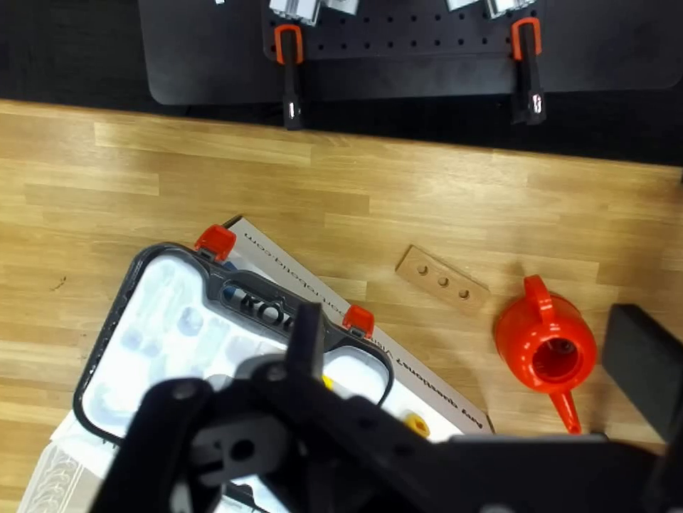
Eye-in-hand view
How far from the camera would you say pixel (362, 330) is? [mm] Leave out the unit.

517

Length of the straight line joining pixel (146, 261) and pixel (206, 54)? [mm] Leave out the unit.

253

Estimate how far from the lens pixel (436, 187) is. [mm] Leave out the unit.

620

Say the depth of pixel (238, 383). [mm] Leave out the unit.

121

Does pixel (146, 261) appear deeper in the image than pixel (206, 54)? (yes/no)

no

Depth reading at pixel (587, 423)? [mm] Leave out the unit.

682

